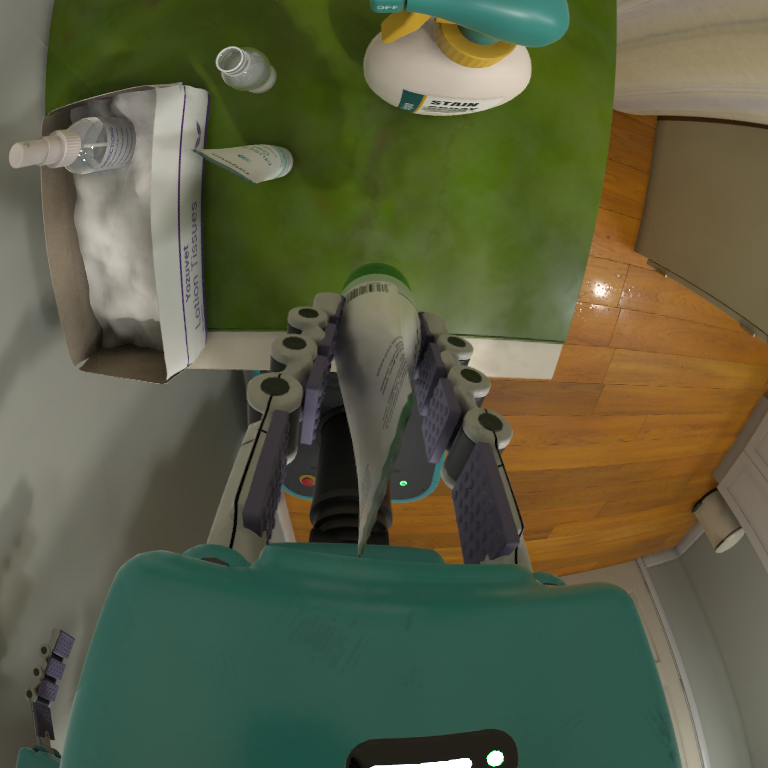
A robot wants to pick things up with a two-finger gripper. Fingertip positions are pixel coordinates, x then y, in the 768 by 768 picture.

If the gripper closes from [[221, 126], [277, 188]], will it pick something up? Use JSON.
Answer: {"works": true}

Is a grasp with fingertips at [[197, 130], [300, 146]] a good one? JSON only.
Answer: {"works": false, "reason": "slips"}

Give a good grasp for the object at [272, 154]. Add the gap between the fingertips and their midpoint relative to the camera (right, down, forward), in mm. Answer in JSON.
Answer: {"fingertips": [[228, 182], [258, 140]], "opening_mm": 30, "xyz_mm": [-79, -125, 167]}

